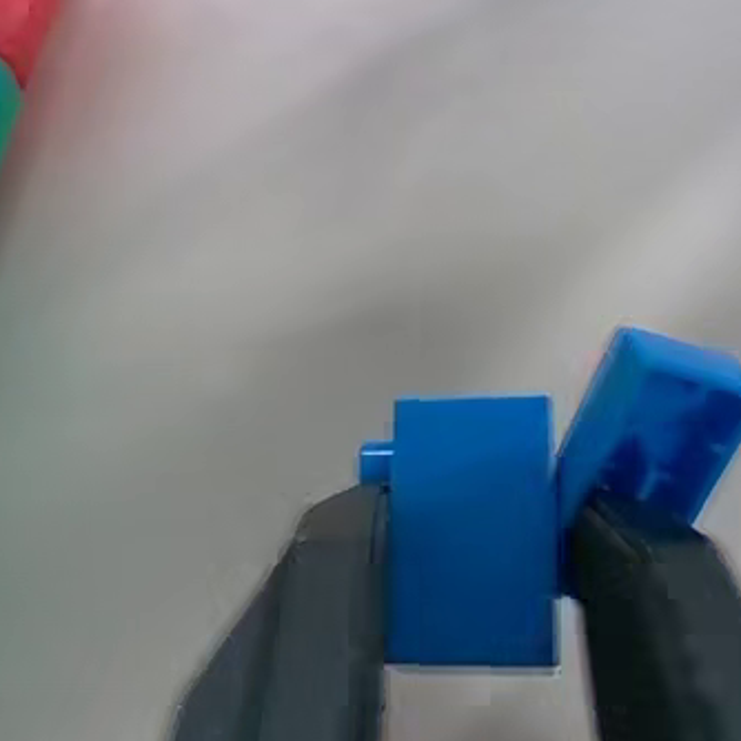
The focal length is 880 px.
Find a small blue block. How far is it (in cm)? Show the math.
Location: (668, 411)
Endpoints: (580, 408), (719, 478)
Size in the image = √((719 − 580)² + (478 − 408)²) = 156 px
Real size ≈ 1.6 cm
Distance from the camera = focal length × real size ÷ size in the image = 880 × 1.6 ÷ 156 = 9.0 cm
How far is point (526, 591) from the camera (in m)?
0.095
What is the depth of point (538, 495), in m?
0.096
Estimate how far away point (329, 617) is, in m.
0.070
